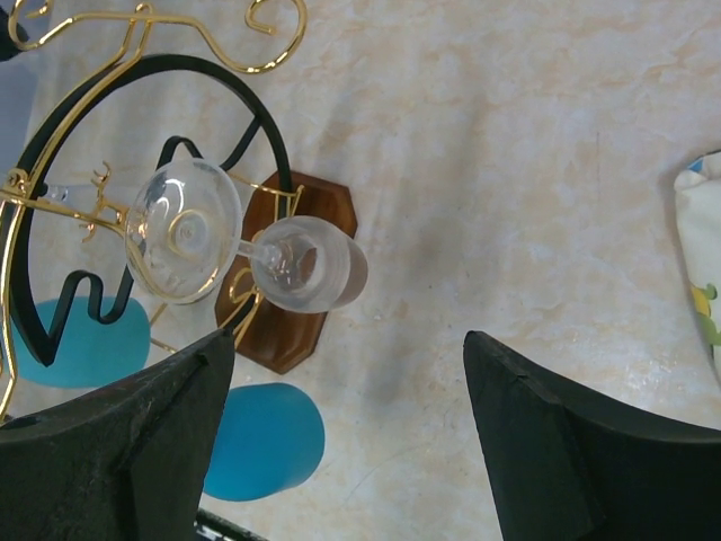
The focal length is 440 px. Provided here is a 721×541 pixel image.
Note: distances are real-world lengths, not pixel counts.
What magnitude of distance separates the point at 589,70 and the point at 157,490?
18.14 inches

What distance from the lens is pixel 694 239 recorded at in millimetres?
335

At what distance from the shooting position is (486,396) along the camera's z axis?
0.125m

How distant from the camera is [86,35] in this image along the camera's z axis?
67.3 centimetres

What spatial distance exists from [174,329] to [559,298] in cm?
44.5

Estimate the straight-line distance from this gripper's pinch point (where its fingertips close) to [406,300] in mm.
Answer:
300

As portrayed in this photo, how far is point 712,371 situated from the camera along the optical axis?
345 mm

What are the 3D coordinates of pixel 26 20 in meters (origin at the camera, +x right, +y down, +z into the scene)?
(-0.564, -0.428, 0.739)

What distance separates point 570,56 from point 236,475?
0.448 m

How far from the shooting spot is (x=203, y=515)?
51.1cm

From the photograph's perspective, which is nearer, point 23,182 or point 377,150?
point 23,182

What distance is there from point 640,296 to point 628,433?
0.361m

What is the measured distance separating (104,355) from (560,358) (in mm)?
392

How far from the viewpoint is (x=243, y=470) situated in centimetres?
28.3

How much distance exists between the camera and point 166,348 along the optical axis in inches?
21.27

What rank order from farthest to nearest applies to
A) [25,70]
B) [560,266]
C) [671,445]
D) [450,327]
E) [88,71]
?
[25,70], [88,71], [450,327], [560,266], [671,445]

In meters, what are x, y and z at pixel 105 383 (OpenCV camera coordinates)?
(-0.220, 0.094, 0.376)

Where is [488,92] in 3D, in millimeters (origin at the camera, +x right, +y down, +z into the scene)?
(126, -179, 433)

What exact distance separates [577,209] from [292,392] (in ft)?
0.961

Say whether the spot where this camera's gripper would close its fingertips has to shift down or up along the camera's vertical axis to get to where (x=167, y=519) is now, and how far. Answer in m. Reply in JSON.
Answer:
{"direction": "down", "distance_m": 0.033}

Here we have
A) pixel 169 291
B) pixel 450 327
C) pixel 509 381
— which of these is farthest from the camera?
pixel 450 327

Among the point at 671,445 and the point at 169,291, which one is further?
the point at 169,291

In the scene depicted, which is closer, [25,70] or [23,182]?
[23,182]

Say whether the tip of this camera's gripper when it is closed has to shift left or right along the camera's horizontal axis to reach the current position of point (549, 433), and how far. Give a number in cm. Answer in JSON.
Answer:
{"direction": "right", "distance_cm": 4.0}

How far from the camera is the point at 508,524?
107 millimetres

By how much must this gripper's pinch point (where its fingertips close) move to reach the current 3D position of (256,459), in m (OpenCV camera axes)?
(-0.065, 0.101, 0.139)

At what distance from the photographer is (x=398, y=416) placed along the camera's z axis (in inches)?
17.17
